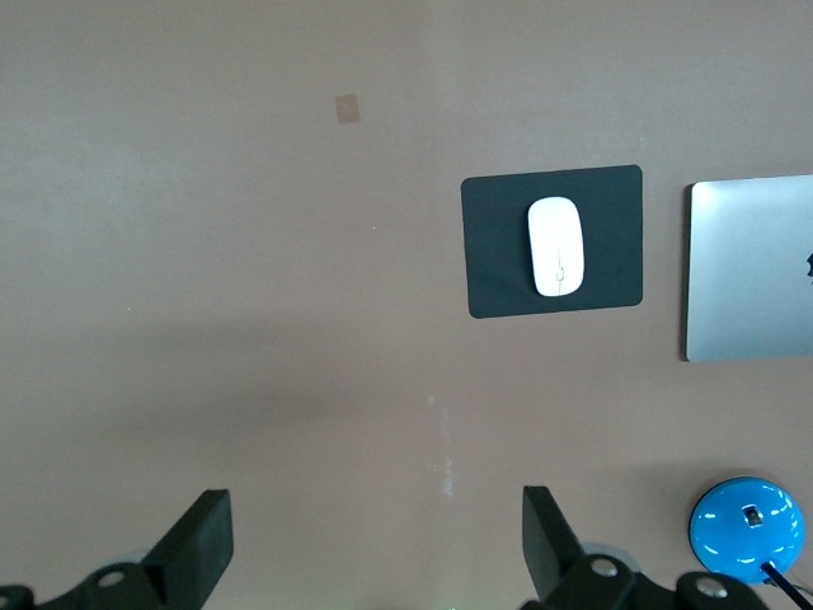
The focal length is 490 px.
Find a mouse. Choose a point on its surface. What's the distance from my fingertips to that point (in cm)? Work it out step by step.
Where the fingertips would meet: at (379, 496), depth ≈ 16.4 cm
Mouse: at (554, 223), depth ≈ 54.8 cm
Forward = object depth − fingertip depth = 54.8 − 16.4 = 38.4 cm
Right of the fingertips ≈ 17.1 cm
Down from the fingertips ≈ -16.0 cm
Distance = √(forward² + right² + down²) = √(38.4² + 17.1² + (-16.0)²) = 45.0 cm
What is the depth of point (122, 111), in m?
0.541
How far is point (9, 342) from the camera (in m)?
0.587
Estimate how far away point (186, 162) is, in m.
0.551
